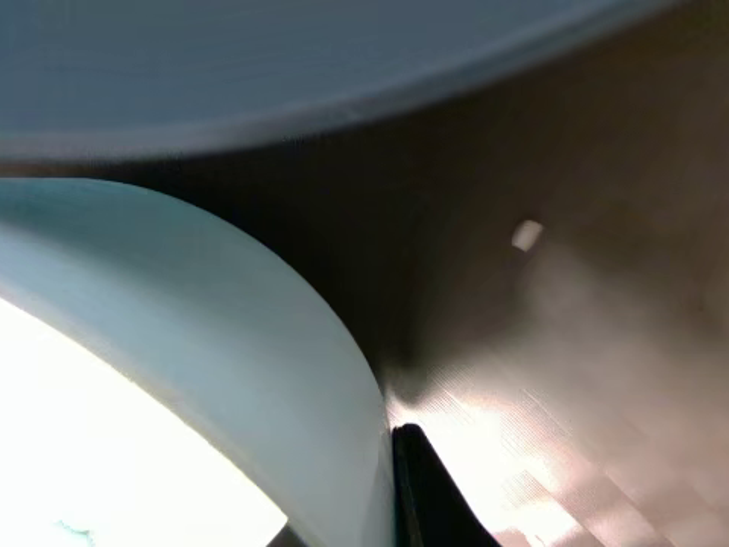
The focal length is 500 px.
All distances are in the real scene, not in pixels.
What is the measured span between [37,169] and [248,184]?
0.041 metres

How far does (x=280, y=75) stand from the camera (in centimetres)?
8.3

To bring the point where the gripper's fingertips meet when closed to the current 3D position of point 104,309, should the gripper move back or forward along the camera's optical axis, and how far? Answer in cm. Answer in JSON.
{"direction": "back", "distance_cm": 3.5}

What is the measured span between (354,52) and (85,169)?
55mm

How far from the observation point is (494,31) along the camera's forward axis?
7.7cm

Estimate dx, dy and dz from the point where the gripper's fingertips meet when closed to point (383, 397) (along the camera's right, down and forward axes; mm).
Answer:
(2, -8, 10)

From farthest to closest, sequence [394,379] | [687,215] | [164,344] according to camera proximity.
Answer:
[394,379] > [687,215] > [164,344]

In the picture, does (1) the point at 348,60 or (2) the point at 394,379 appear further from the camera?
(2) the point at 394,379

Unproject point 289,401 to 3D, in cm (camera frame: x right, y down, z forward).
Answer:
(-1.0, 1.8, 7.0)

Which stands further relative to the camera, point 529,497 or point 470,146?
point 529,497

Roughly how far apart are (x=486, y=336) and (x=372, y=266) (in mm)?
26

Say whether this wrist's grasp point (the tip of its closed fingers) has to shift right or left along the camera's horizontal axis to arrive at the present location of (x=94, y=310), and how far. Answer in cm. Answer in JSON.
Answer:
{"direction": "left", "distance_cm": 3.4}

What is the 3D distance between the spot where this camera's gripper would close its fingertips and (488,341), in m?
0.030

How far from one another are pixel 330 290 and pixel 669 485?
0.086 meters

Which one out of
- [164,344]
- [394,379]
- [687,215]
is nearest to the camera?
[164,344]

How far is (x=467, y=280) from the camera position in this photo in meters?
0.093

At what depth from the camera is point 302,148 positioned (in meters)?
0.087

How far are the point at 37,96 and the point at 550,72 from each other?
0.293ft

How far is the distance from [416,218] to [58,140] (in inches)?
2.66

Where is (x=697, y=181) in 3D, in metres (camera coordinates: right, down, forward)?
(0.056, -0.015, 0.080)

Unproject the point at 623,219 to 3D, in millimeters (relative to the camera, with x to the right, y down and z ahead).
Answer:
(45, -9, 84)

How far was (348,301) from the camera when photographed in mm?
98

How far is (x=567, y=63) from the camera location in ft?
0.251

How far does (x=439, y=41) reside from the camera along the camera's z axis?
0.257 feet

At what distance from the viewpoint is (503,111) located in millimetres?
81

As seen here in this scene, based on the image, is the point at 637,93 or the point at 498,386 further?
the point at 498,386

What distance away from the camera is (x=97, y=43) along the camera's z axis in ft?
0.279
